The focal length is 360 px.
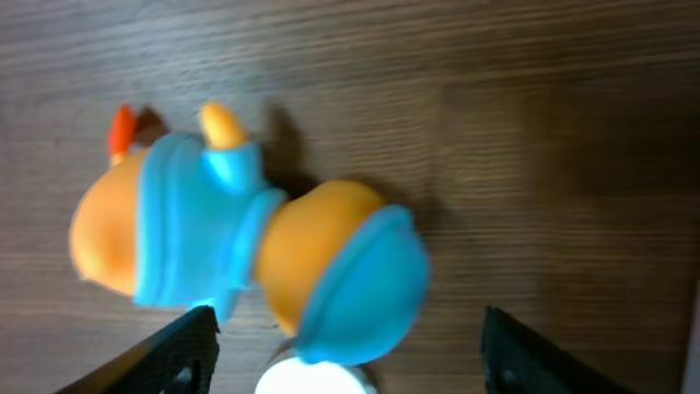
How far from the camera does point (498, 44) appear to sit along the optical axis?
116 mm

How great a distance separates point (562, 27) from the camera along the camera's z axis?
11.3 cm

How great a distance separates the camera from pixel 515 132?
0.123m

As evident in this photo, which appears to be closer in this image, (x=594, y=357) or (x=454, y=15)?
(x=454, y=15)

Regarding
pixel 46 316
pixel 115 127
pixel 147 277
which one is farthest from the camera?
pixel 46 316

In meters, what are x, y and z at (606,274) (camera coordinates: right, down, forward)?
(0.097, 0.029, 0.134)

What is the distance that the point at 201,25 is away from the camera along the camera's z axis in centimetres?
12.3

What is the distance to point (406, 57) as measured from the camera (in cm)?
12.0

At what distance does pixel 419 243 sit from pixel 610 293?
0.087 metres

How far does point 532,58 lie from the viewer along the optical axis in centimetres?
11.6

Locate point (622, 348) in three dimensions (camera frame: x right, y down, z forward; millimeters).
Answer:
(110, 61, 142)

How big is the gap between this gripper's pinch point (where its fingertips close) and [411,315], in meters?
0.021

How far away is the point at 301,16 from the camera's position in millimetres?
120

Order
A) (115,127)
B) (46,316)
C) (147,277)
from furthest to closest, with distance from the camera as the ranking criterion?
(46,316) > (115,127) > (147,277)

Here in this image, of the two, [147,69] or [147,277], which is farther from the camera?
[147,69]

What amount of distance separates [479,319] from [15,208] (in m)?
0.201

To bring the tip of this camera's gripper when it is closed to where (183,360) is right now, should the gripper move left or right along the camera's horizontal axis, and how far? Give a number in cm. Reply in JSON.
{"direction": "left", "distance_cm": 3.6}

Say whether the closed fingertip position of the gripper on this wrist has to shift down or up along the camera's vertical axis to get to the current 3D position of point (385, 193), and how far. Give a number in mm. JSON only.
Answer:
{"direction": "up", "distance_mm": 35}

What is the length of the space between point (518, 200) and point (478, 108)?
0.037m

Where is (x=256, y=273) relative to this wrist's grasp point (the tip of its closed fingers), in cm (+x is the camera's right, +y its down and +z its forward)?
(-2.8, -1.1, 1.3)

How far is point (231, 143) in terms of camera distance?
0.105m

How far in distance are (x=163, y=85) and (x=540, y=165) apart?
140 millimetres

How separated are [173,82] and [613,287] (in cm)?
18.3

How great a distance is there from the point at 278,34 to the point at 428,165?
0.070 meters

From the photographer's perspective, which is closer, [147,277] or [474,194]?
[147,277]

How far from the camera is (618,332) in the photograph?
0.459 feet

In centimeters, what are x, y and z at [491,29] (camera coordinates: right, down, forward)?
(4.6, -5.5, 11.5)
